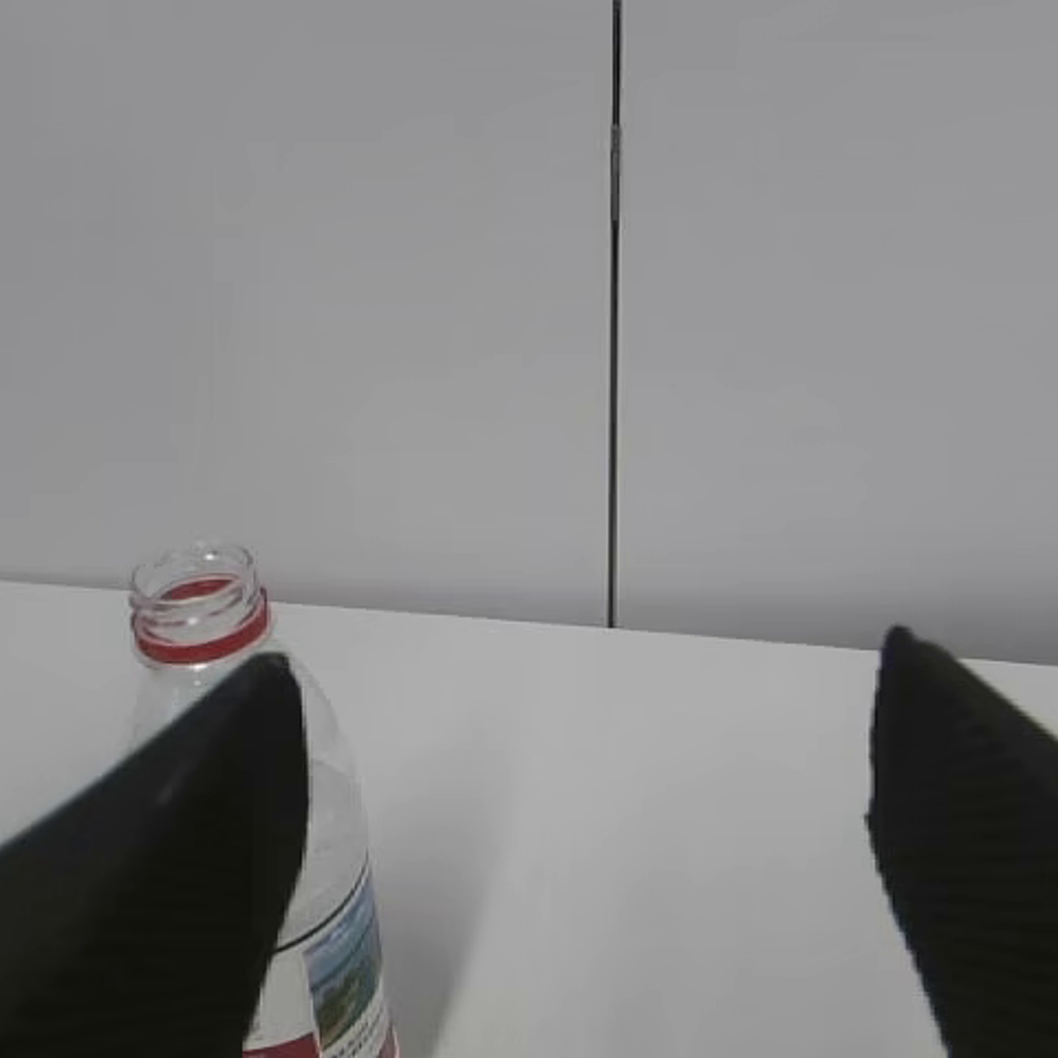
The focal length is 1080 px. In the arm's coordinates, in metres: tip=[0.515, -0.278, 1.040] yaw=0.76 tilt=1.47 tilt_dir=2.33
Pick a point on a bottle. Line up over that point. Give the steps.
Bottle: pixel (333, 829)
Going straight down, the gripper lands: below the image
Error right in the image ≈ -0.060 m
Error up in the image ≈ 0.115 m
Image right, in the arm's axes = (cos(yaw), sin(yaw)) = (cos(0.76), sin(0.76)) = (0.725, 0.689)
Image up, in the arm's axes = (-sin(yaw), cos(yaw)) = (-0.689, 0.725)
Move = error right × image right + error up × image up = -0.060 × (0.725, 0.689) + 0.115 × (-0.689, 0.725) = (-0.123, 0.042) m
Target = tip + move = (0.515, -0.278) + (-0.123, 0.042) = (0.392, -0.236) m
Distance to move = √((-0.123)² + 0.042²) = 0.130 m
Lined up already (within 0.02 m)? 0.130 ≥ 0.02, so no
